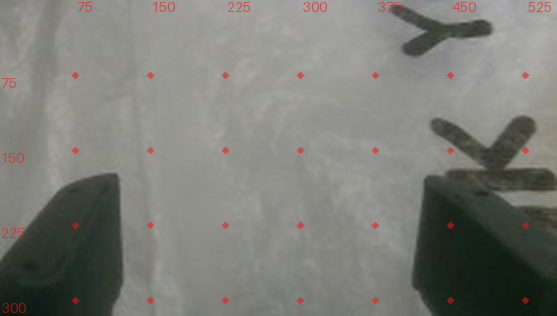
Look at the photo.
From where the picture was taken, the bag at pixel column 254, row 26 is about 169 millimeters away.
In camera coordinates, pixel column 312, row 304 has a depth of 137 millimeters.
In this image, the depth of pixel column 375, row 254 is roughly 146 millimeters.
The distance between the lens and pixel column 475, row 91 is 173 millimeters.
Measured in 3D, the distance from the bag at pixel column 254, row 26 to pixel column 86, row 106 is 57 millimeters.
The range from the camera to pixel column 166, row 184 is 144 millimeters.
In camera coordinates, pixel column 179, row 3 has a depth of 169 millimeters.
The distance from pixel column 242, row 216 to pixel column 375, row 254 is 36 millimeters.
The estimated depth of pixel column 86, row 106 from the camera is 149 millimeters.
